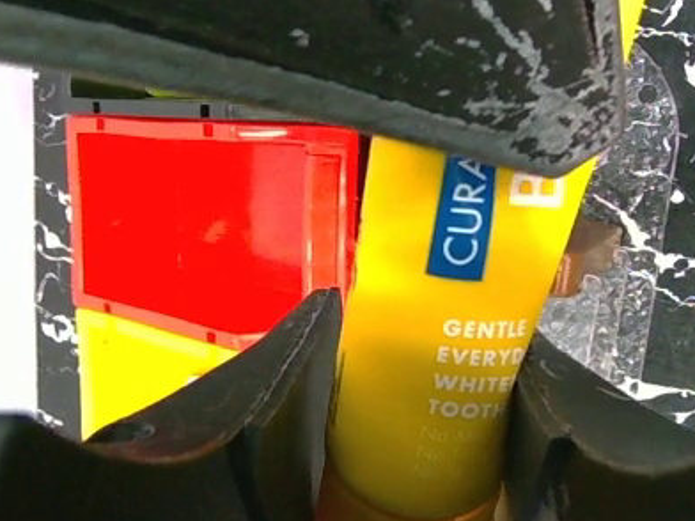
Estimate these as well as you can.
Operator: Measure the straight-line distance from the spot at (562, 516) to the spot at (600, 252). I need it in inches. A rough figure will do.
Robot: 9
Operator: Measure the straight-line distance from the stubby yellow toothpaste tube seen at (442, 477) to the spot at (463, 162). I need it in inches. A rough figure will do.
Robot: 2
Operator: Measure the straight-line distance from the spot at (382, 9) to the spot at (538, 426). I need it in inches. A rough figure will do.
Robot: 2
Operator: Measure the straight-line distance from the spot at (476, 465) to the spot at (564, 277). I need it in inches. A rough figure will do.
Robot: 7
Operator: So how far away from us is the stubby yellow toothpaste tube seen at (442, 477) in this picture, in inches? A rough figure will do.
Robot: 4
